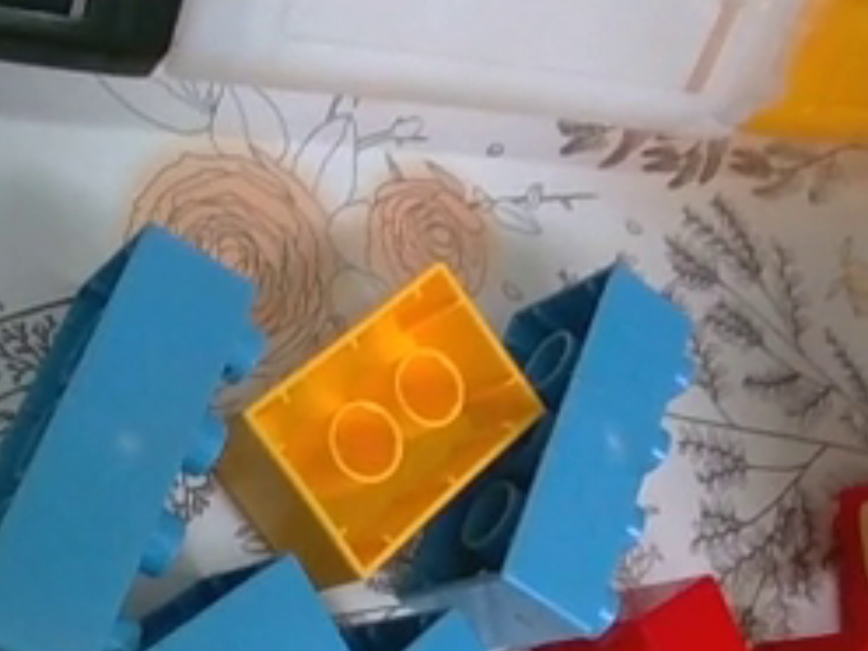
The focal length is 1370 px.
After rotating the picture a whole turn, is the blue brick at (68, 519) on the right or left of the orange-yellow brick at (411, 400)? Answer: left
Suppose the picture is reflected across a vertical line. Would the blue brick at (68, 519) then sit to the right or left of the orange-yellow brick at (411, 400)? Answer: right
